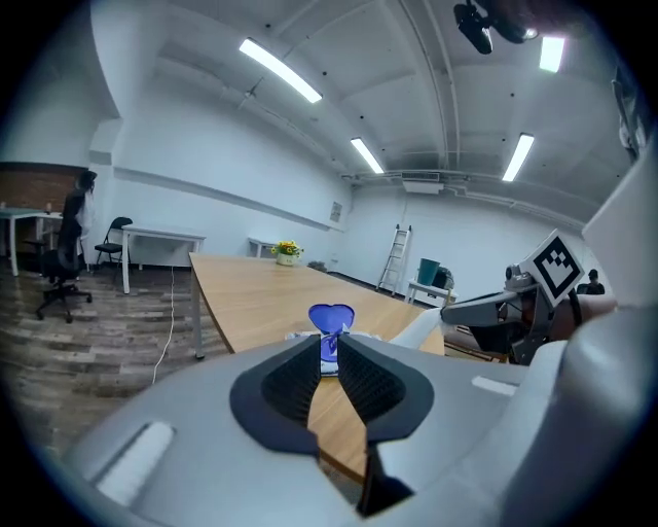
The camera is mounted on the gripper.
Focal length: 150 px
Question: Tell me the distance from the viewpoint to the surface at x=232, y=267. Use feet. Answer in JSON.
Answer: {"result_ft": 2.3}

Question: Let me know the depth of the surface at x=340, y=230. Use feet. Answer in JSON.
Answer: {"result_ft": 16.0}

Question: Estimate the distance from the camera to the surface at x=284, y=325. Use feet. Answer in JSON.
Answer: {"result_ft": 1.1}

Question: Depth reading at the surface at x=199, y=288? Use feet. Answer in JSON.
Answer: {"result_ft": 1.4}

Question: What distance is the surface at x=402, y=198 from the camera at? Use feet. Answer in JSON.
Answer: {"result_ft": 13.0}

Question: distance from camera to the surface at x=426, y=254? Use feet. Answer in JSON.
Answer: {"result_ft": 11.4}

